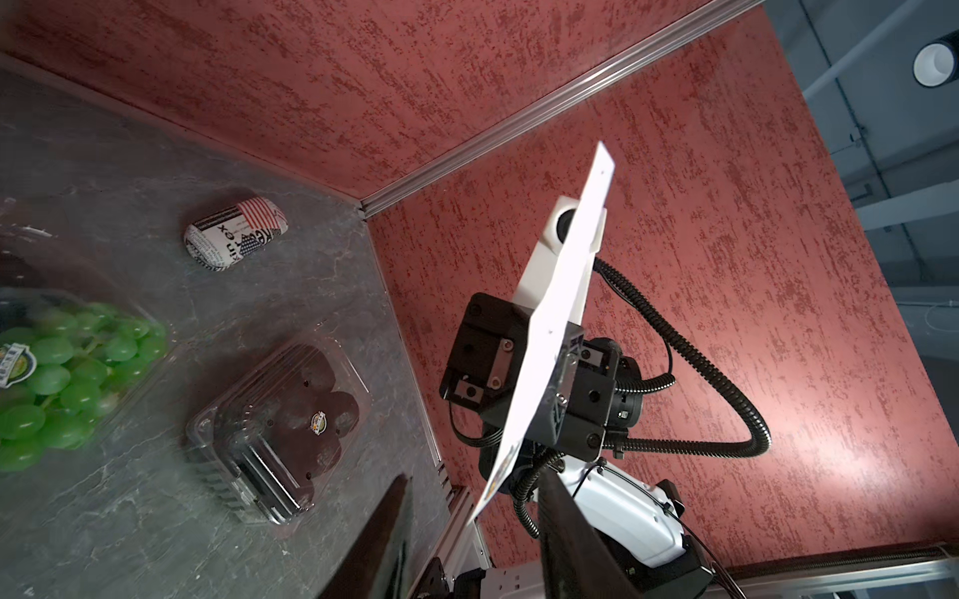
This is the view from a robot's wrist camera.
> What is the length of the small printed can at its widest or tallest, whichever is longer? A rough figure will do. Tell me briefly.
Around 14cm, longest side.
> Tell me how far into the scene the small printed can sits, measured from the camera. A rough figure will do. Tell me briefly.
The camera is 44cm from the small printed can.
